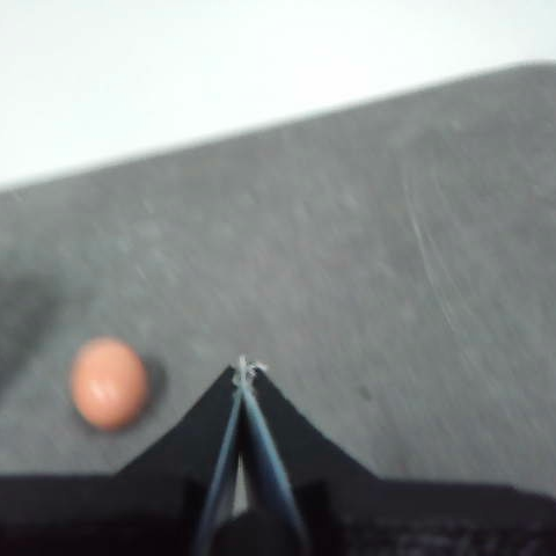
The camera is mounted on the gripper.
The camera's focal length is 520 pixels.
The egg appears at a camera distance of 303 millimetres.
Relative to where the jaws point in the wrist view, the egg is 95 millimetres down.
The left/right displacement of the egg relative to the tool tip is 80 millimetres left.
